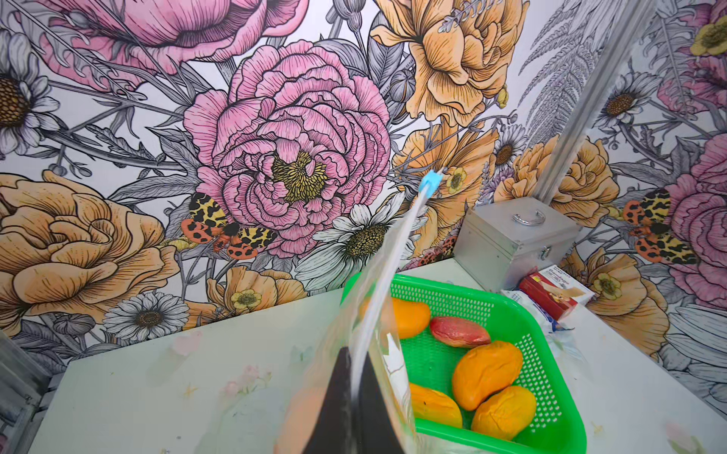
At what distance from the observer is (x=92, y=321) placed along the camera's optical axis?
0.44m

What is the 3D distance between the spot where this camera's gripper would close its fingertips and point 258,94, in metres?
0.37

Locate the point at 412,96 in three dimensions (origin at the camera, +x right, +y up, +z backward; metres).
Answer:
(0.103, 0.208, -0.460)

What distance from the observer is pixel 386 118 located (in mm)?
461

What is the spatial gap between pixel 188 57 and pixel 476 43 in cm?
45.9

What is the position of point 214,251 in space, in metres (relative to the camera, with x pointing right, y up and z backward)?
(-0.254, -0.053, -0.458)

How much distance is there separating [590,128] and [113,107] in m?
0.96

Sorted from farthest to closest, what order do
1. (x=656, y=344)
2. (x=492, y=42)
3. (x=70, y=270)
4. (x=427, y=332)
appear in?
(x=656, y=344)
(x=427, y=332)
(x=492, y=42)
(x=70, y=270)

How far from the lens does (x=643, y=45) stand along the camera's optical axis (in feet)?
1.80

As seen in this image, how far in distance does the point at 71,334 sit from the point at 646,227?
3.852ft

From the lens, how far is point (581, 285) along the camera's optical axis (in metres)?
0.66

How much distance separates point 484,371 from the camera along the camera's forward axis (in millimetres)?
446

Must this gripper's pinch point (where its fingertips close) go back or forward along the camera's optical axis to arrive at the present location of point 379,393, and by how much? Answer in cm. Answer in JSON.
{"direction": "back", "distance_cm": 2.4}

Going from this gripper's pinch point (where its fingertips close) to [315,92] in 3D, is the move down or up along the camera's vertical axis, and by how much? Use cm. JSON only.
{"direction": "up", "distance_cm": 23.3}

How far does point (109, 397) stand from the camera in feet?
1.40

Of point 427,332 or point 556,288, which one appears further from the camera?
point 556,288

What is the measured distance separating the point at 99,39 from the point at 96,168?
0.14m

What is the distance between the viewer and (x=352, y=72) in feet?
1.31

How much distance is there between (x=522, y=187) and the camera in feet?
2.46

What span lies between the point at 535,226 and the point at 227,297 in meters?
0.74

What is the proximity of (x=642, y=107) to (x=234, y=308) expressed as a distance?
98.6 centimetres

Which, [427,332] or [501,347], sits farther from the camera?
[427,332]

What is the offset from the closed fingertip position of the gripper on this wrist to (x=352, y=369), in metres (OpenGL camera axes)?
(-0.001, 0.006, 0.014)

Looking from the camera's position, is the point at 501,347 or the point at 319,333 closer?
the point at 501,347

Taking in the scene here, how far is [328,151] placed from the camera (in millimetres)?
448

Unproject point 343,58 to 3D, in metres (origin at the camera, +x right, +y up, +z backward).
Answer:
(-0.018, 0.227, -0.383)

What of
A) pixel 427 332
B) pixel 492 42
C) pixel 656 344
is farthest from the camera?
pixel 656 344
